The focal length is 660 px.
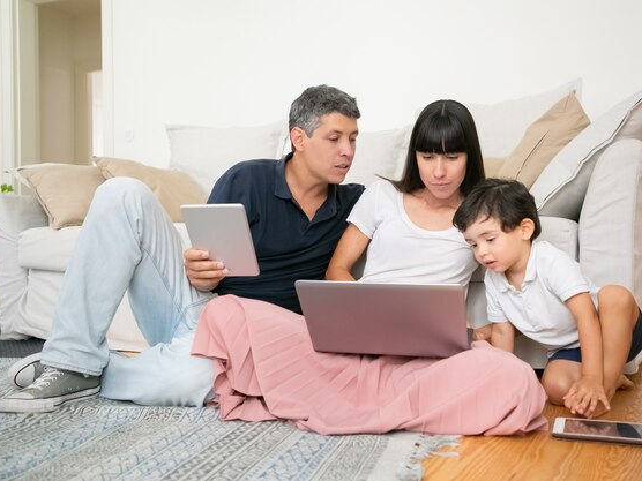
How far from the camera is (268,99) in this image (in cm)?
392

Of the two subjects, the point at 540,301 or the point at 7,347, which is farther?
the point at 7,347

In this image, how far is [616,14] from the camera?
3.07 m

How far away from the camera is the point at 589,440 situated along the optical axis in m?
1.27

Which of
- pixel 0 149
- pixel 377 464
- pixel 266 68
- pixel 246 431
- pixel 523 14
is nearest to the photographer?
pixel 377 464

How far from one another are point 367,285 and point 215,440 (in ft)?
1.37

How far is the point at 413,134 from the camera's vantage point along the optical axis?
1.73 m

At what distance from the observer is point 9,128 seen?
15.7 ft

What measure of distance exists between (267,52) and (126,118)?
1.11m

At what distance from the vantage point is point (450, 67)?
3.42 m

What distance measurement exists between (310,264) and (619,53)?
213 cm

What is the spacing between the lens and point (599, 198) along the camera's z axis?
177cm

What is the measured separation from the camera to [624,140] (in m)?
1.82

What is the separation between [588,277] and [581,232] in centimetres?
13

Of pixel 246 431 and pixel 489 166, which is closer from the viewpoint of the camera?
pixel 246 431

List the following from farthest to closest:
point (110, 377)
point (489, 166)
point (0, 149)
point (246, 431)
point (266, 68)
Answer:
point (0, 149), point (266, 68), point (489, 166), point (110, 377), point (246, 431)

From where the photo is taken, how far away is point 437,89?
3.45 m

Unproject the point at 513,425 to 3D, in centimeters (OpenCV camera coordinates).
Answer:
(37, 36, 128)

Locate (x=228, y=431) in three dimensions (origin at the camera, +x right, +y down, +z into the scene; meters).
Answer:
(-0.19, 0.38, 1.32)

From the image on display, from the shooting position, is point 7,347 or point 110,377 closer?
point 110,377

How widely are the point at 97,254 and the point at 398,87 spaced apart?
238cm

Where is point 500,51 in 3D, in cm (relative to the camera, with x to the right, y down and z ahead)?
(90, -95, 330)

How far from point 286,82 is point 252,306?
2.62 metres
